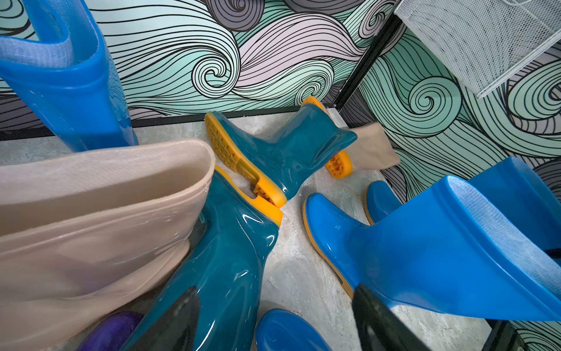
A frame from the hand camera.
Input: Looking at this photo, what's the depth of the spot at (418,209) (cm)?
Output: 23.6 cm
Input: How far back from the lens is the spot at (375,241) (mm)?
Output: 319 mm
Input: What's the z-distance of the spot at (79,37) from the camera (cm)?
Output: 14.5 cm
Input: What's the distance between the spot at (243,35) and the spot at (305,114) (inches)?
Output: 8.4 in
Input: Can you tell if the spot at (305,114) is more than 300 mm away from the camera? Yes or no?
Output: yes
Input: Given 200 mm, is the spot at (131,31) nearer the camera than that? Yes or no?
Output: no
